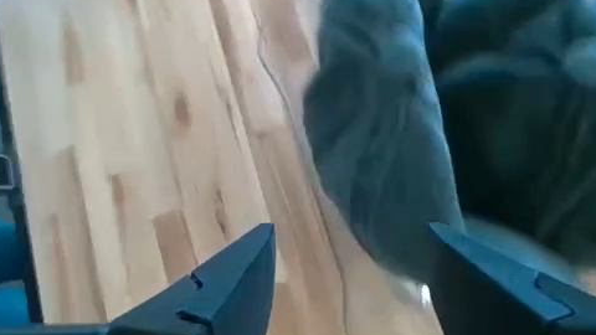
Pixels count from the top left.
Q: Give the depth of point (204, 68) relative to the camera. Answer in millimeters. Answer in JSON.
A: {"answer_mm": 431}
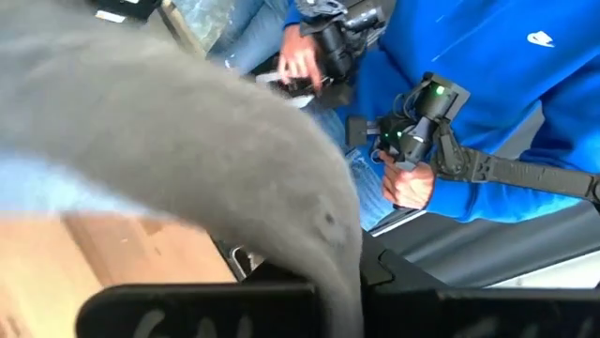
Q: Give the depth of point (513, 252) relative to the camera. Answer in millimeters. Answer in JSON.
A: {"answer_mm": 1670}
